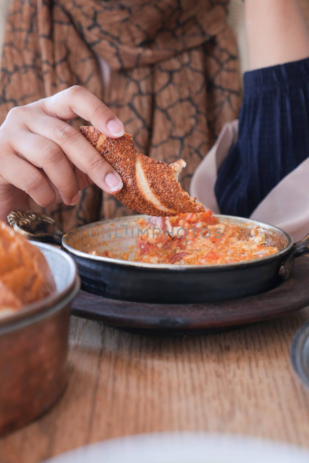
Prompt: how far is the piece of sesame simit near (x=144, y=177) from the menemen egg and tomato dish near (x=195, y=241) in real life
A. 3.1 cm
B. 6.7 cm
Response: B. 6.7 cm

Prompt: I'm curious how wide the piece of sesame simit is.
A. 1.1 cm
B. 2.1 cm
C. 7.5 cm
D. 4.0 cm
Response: D. 4.0 cm

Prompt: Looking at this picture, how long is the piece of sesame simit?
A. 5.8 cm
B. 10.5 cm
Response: B. 10.5 cm

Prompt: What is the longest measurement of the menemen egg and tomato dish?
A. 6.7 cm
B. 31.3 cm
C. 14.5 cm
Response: C. 14.5 cm

